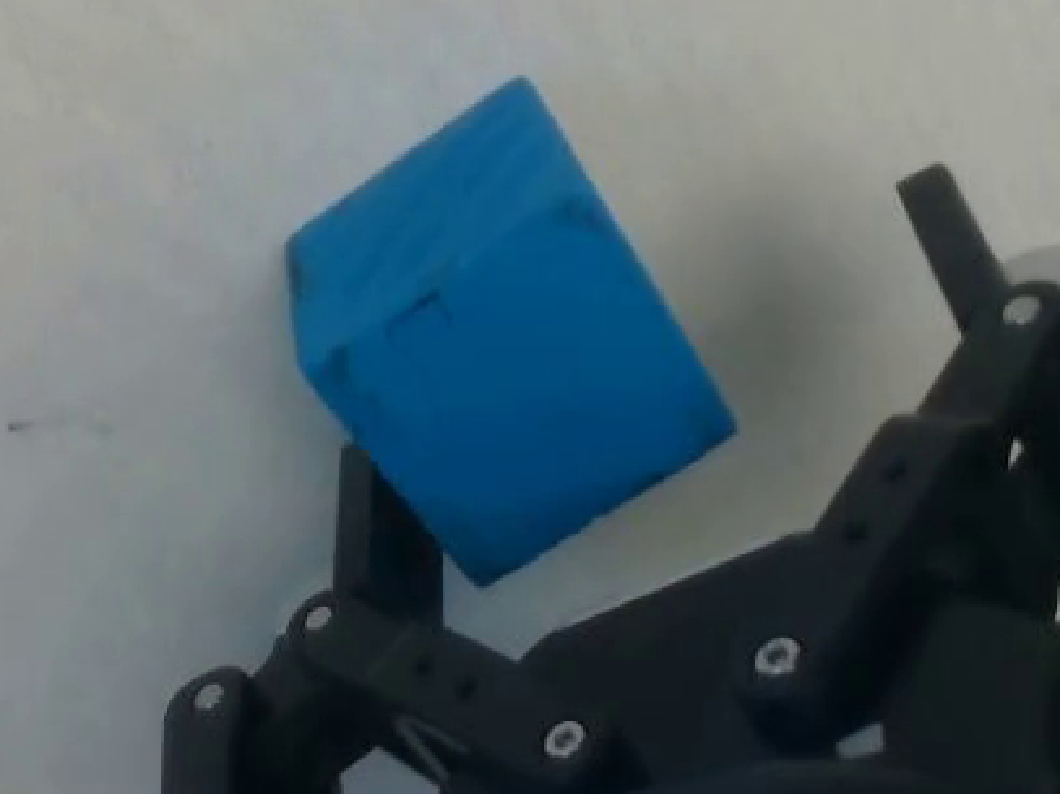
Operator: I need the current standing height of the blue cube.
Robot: About 5.1 cm.
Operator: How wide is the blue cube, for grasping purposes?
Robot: About 4.8 cm.
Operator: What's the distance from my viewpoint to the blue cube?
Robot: About 22.3 cm.
